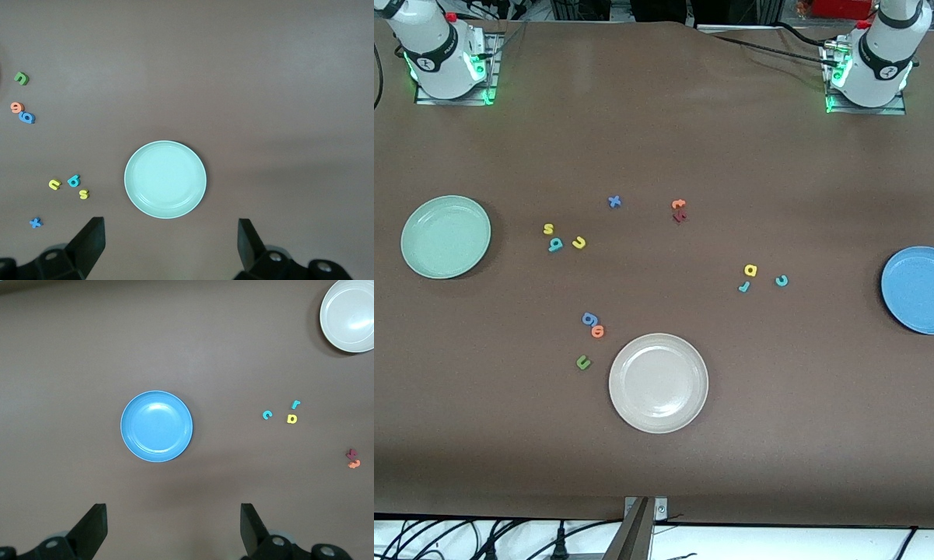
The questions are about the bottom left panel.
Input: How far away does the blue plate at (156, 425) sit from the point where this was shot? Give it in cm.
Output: 63.7
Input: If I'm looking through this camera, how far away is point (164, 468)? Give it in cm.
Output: 65.7
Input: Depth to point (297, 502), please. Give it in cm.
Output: 65.6
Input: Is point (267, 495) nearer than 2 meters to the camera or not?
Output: Yes.
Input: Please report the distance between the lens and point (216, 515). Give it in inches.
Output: 26.3
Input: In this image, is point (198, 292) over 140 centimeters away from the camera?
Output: No.
